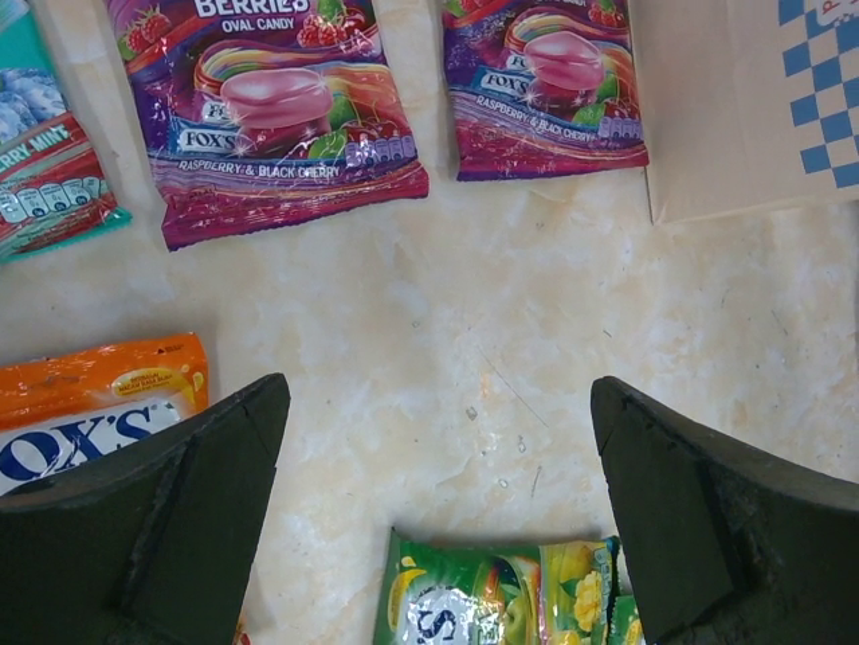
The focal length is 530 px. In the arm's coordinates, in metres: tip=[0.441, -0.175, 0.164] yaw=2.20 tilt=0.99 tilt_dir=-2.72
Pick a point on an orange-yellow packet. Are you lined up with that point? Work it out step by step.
Orange-yellow packet: pixel (73, 409)
Where the gripper would land if lowered straight down: (364, 381)
Error right in the picture ≈ -0.131 m
Error up in the picture ≈ -0.012 m
Picture right, in the arm's axes = (cos(yaw), sin(yaw)) = (cos(2.20), sin(2.20)) = (-0.589, 0.808)
Picture up, in the arm's axes = (-sin(yaw), cos(yaw)) = (-0.808, -0.589)
Move = error right * picture right + error up * picture up = -0.131 * (-0.589, 0.808) + (-0.012) * (-0.808, -0.589) = (0.087, -0.099) m
Goal = tip + move = (0.441, -0.175) + (0.087, -0.099) = (0.528, -0.274) m
Distance to move = sqrt(0.087^2 + (-0.099)^2) = 0.132 m
Lined up (within 0.02 m)? 0.132 >= 0.02, so no
